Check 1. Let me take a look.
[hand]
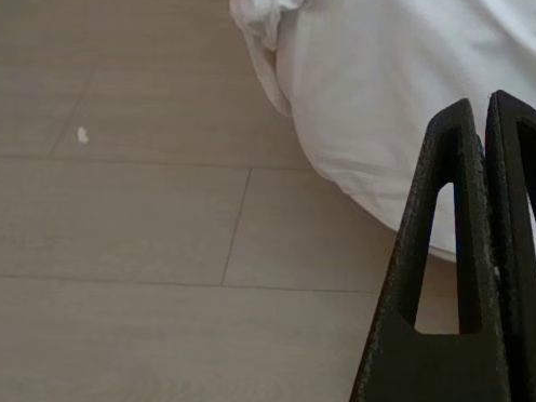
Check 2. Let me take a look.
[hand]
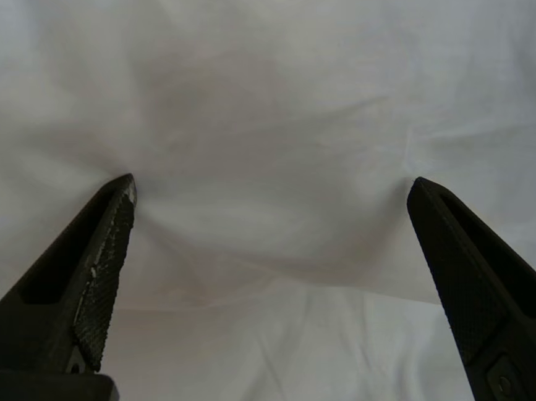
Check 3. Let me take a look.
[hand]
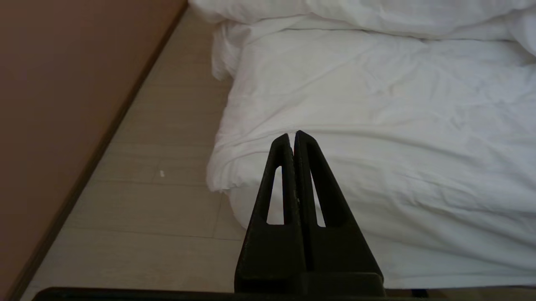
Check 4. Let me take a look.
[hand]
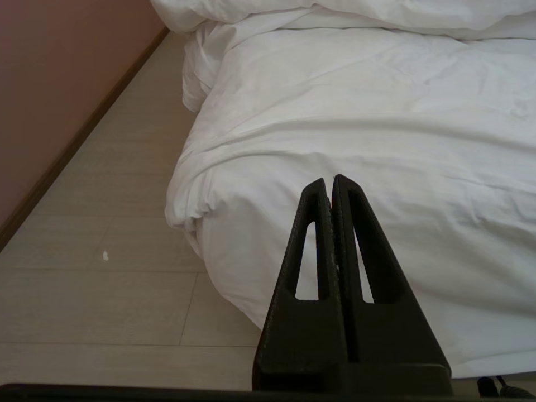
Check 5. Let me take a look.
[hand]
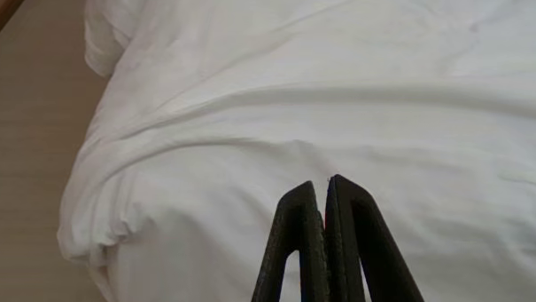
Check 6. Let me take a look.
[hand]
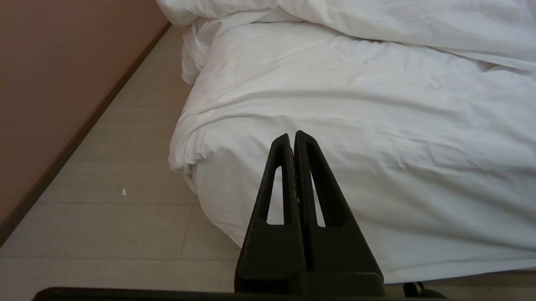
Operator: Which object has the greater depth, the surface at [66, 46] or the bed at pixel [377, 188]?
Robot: The surface at [66, 46].
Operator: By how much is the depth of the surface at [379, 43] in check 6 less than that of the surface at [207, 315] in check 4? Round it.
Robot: 33 centimetres.
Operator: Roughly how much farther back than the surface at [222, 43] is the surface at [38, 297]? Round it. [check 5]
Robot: About 50 centimetres.
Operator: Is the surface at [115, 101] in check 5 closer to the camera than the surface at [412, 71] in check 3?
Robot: Yes.
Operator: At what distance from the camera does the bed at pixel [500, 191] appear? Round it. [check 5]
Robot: About 36 centimetres.
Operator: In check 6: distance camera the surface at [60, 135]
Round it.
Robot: About 106 centimetres.
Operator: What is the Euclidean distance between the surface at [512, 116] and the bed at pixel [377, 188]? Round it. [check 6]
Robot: About 20 centimetres.
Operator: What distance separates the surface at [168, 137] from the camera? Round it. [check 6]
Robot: About 119 centimetres.
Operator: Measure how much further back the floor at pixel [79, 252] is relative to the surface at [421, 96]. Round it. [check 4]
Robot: About 61 centimetres.
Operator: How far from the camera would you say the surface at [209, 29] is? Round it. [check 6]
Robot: About 66 centimetres.
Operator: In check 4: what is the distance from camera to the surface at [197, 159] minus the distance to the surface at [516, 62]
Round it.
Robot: About -9 centimetres.
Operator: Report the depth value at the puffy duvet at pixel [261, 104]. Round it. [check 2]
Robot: About 11 centimetres.
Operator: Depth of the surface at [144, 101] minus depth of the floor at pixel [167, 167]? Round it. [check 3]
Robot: About 24 centimetres.
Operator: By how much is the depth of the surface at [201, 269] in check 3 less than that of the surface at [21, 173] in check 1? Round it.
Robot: 23 centimetres.
